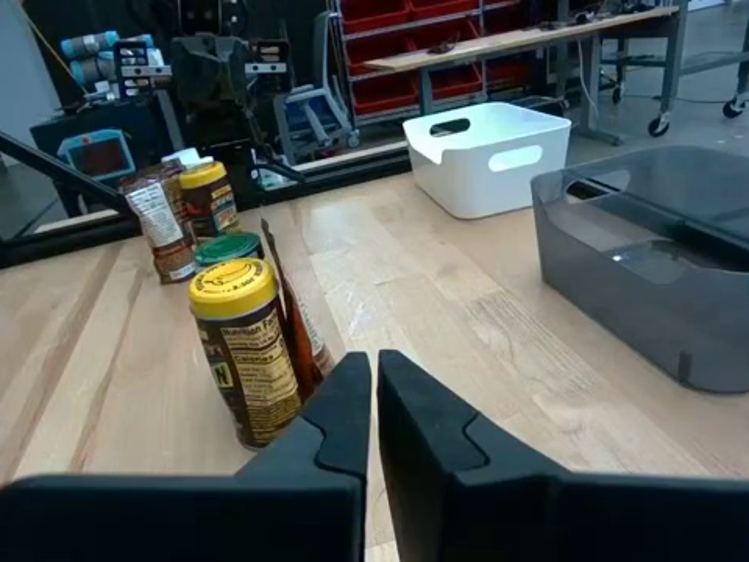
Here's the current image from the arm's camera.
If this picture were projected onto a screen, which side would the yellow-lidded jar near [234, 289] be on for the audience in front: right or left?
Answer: left
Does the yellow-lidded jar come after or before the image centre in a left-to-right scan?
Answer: before
